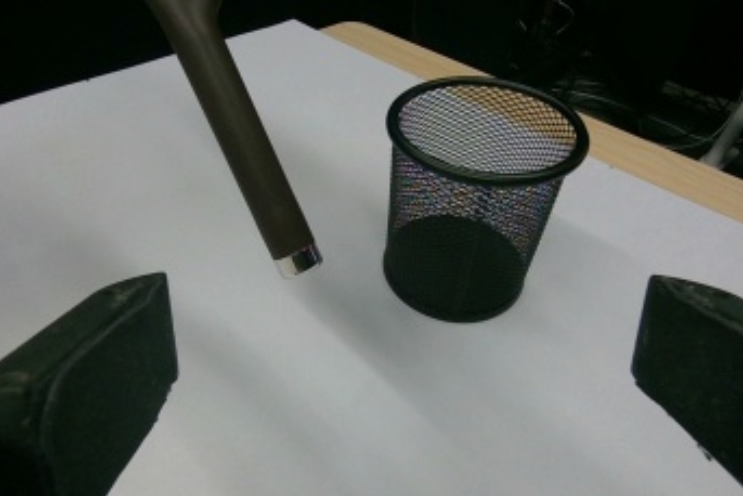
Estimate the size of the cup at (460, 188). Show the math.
Physical size ≈ 12.5 cm
Edge pixels: (406, 302), (510, 83)
Size in pixels = √((510 − 406)² + (302 − 83)²) = 242 px
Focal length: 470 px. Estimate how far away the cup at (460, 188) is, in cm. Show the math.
Depth = focal length × physical size ÷ size in pixels = 470 × 12.5 ÷ 242 = 24.3 cm
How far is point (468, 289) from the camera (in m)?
0.238
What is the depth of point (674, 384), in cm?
7.8
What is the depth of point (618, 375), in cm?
23.3
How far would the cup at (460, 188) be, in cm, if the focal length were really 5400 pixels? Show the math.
Depth = focal length × physical size ÷ size in pixels = 5400 × 12.5 ÷ 242 = 278.9 cm
